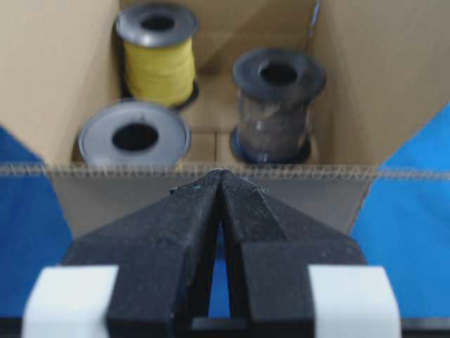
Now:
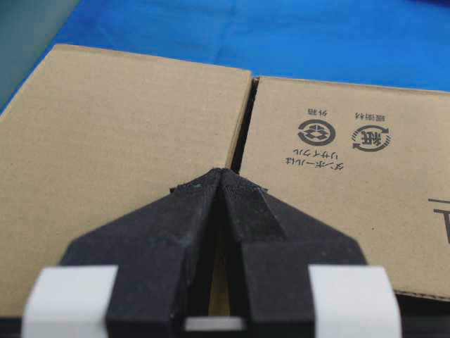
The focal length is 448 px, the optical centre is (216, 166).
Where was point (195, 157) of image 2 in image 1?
[90, 19]
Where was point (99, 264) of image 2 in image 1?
on the gripper
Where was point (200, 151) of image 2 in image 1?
[92, 18]
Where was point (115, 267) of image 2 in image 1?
on the gripper
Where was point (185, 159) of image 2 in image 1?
[86, 20]
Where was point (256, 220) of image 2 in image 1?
on the gripper
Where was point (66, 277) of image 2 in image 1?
on the gripper
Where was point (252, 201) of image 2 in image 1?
on the gripper
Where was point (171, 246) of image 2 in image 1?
on the gripper
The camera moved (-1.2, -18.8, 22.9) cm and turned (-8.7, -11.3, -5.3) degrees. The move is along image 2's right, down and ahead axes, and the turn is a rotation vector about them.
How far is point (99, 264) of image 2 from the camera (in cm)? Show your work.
In image 1: it moves with the camera, so can't triangulate
Estimated depth ≈ 7.2 cm
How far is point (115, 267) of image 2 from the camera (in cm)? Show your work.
In image 1: it moves with the camera, so can't triangulate
Estimated depth ≈ 7.2 cm
